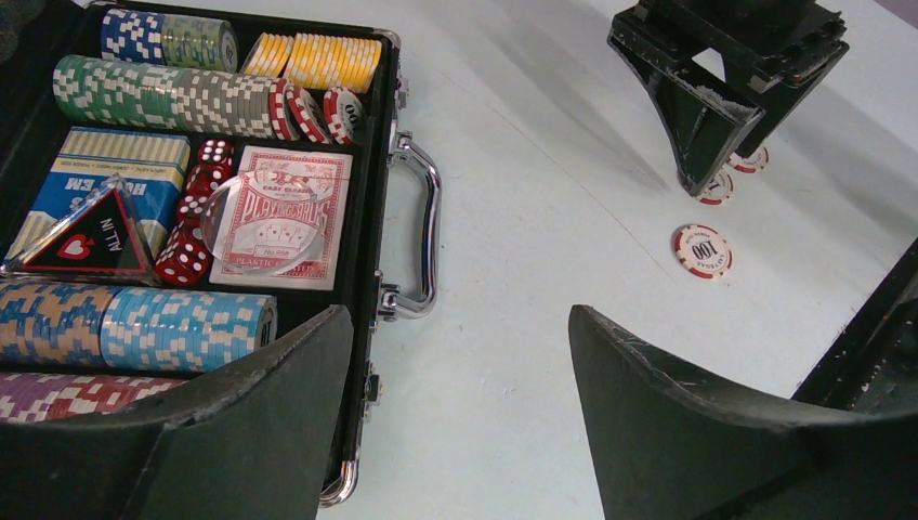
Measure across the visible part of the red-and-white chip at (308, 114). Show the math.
Actual size ≈ 3.7 cm
Opposite edges: (292, 88), (325, 143)
Apparent size = √((325 - 292)² + (143 - 88)²) = 64 px
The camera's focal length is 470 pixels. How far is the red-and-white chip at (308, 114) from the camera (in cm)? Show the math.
Distance = focal length × actual size / apparent size = 470 × 3.7 / 64 = 27.2 cm
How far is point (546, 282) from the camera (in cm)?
29.6
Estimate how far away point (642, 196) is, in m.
0.334
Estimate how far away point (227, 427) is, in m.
0.073
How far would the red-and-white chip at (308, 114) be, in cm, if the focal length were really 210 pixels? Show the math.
Distance = focal length × actual size / apparent size = 210 × 3.7 / 64 = 12.1 cm
